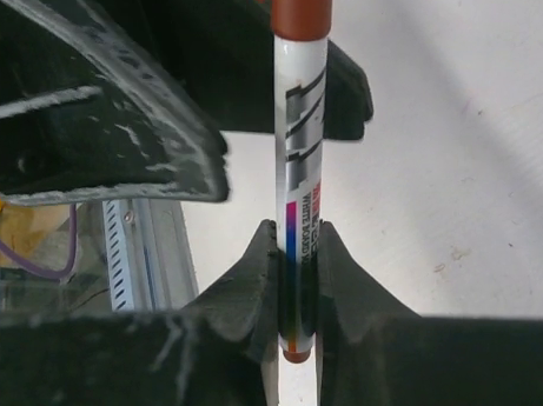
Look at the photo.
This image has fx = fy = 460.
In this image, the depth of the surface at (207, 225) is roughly 393 mm.
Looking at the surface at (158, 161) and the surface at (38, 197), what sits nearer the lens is the surface at (158, 161).
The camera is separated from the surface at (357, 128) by 109 mm.
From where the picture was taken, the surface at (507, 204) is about 233 mm away.
